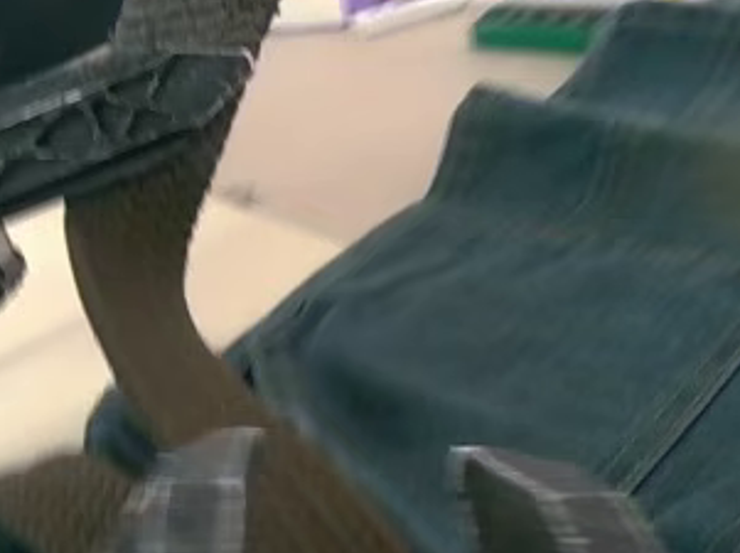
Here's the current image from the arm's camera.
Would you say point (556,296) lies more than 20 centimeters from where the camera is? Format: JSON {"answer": true}
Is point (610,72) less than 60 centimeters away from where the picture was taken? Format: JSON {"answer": true}
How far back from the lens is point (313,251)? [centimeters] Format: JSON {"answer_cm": 39.0}
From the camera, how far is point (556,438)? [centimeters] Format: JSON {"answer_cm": 25.6}
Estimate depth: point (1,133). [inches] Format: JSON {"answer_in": 7.9}
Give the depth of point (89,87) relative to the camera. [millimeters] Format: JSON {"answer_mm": 203}
